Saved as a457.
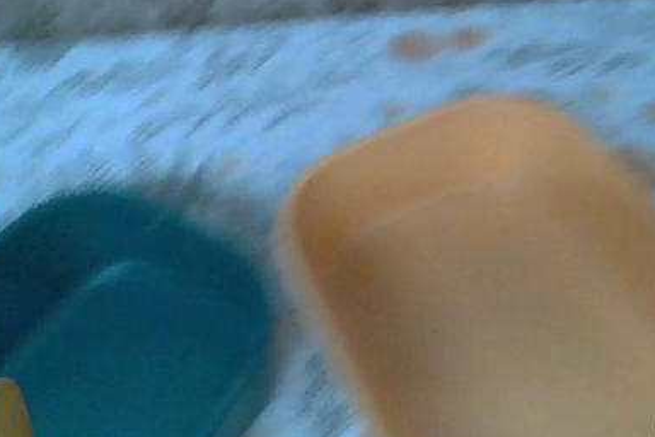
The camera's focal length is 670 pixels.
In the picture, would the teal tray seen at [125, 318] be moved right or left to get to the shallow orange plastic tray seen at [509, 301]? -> Right.
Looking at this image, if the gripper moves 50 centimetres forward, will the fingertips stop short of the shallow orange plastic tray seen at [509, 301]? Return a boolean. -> False
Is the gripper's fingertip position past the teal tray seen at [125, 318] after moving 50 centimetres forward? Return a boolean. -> True
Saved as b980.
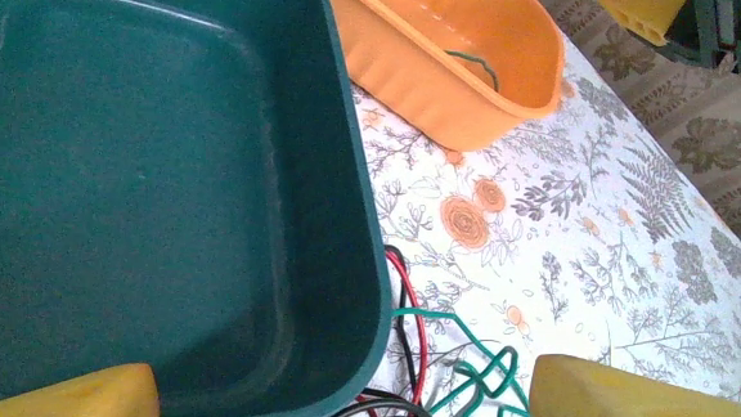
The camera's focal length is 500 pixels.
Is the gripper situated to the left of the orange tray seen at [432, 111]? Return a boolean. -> True
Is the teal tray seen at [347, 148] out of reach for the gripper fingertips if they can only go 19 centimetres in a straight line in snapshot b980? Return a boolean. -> False
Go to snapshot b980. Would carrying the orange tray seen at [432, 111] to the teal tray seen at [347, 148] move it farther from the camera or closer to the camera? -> Closer.
